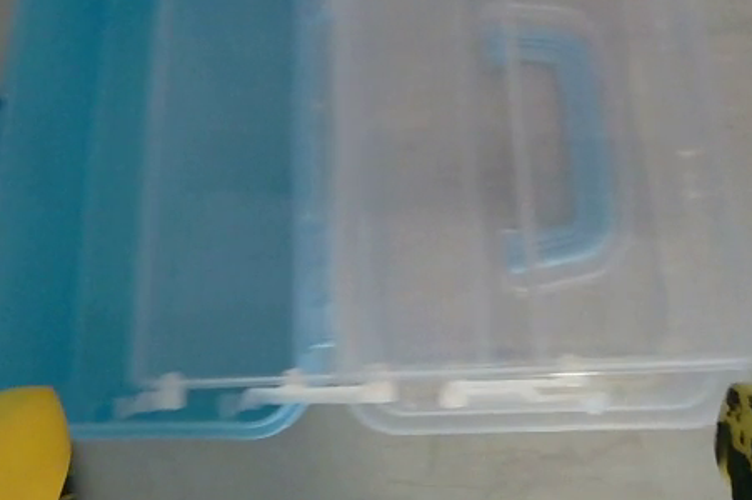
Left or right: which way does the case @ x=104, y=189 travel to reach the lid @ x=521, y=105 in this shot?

Right

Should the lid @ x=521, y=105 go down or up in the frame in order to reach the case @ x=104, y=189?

Down

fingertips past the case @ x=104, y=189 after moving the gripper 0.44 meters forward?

Yes

